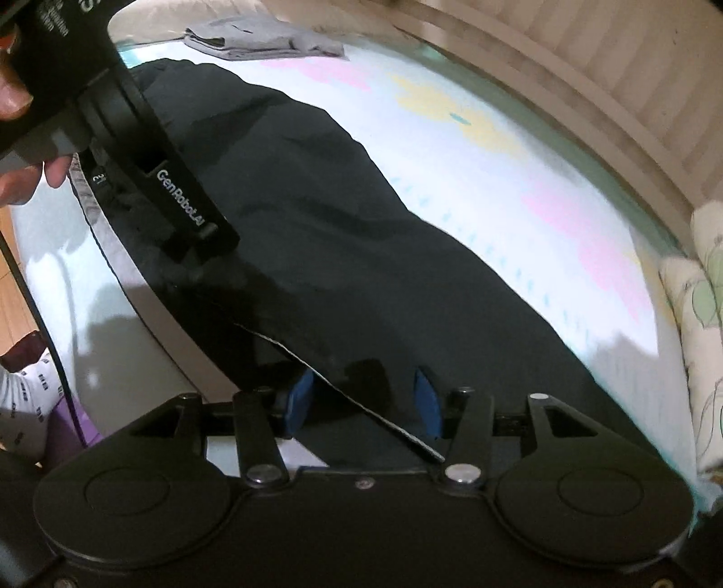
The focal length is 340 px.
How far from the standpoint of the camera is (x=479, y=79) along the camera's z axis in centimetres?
94.9

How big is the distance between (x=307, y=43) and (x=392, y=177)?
0.470 meters

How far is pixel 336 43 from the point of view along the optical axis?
1.905ft

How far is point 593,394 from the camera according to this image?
0.798 ft

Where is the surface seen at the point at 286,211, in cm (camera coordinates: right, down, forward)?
(-5.8, -6.3, 22.5)

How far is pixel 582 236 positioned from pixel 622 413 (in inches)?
12.79

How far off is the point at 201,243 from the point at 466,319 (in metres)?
0.174

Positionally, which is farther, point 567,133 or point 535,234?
point 567,133

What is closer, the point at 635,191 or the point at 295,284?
the point at 295,284

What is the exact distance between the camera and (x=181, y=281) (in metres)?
0.172

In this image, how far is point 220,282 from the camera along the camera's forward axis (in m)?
0.179

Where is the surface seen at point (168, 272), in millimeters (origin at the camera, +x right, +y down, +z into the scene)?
(-117, -17, 172)

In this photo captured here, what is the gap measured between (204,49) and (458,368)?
64.6 centimetres

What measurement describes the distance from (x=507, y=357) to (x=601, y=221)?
0.576 m

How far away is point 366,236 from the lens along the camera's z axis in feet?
0.790

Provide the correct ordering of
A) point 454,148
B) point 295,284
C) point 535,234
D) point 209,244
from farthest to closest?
point 454,148 → point 535,234 → point 295,284 → point 209,244

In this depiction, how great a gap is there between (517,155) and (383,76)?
1.072 feet

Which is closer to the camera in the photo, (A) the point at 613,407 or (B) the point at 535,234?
(A) the point at 613,407

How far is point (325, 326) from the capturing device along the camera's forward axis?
7.43 inches

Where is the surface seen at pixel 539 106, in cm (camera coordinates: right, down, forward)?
(59.5, -67.8, 92.2)

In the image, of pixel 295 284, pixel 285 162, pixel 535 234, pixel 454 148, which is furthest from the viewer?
pixel 454 148

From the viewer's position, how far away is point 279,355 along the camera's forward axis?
0.176m

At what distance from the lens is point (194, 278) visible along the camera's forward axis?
0.573 feet
